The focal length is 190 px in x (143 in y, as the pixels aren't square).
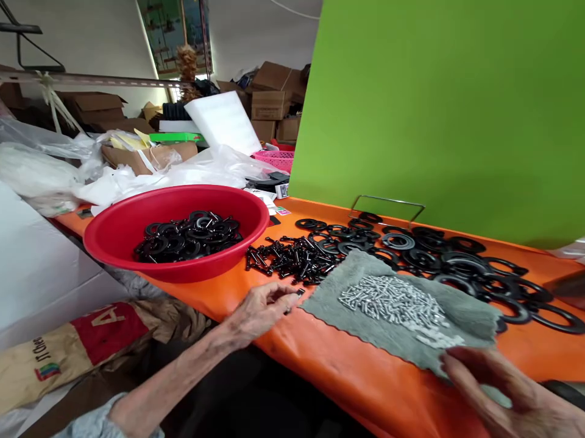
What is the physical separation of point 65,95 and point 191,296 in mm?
2614

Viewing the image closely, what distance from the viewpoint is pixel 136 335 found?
45.7 cm

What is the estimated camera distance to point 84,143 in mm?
510

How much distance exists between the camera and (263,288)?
0.873 feet

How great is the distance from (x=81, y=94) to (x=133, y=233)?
8.108 ft

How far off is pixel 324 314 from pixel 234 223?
1.015 ft

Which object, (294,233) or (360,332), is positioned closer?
(360,332)

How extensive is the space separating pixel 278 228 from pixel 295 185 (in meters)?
0.22

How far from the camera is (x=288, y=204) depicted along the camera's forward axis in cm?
66.2

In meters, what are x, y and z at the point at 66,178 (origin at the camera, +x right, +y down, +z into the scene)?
(-0.651, -0.160, 0.395)

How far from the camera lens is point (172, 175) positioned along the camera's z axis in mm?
581

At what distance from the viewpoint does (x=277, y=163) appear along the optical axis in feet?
2.81

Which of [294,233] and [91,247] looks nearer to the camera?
[91,247]

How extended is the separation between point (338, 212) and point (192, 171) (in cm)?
52.1

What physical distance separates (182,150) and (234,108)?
326mm

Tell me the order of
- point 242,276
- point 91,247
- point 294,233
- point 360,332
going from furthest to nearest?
point 294,233
point 242,276
point 360,332
point 91,247

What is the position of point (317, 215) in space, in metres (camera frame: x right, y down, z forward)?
(0.067, -0.015, 0.621)

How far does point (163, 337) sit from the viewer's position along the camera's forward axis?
532mm

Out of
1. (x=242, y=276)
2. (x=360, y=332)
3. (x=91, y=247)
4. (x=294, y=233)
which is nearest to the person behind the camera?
(x=91, y=247)

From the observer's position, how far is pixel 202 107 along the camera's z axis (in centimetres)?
62.9

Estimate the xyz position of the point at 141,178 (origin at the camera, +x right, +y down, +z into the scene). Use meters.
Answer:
(-0.526, -0.194, 0.559)

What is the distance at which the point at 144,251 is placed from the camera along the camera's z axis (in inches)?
13.48
